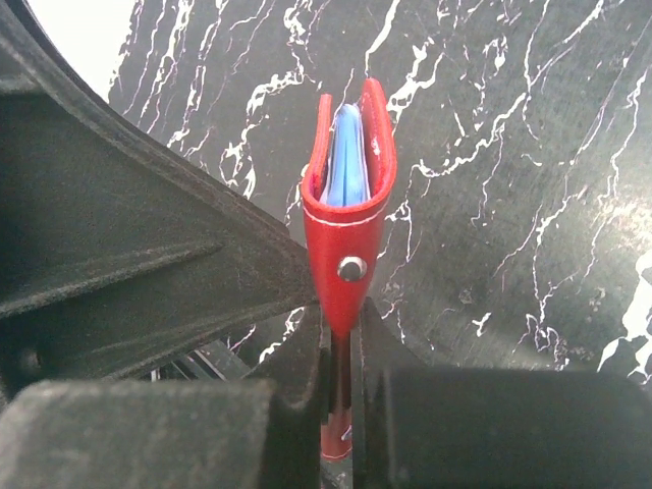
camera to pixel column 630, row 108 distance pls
227 mm
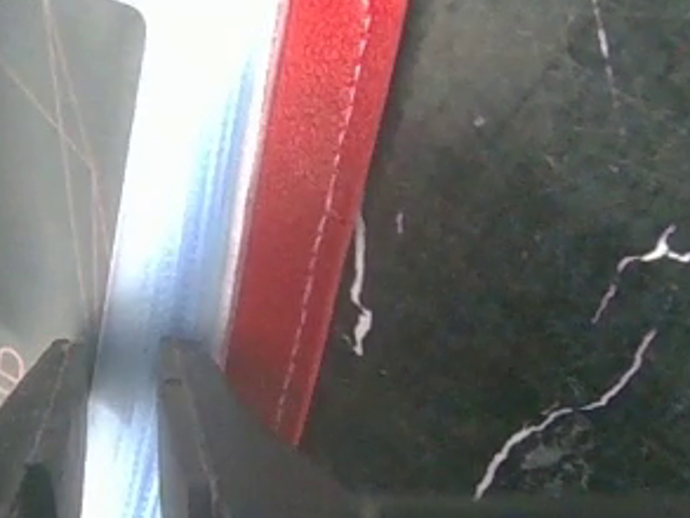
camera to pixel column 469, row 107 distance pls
125 mm
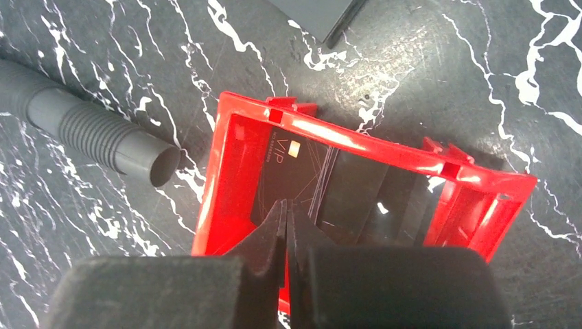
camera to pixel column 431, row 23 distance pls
192 mm
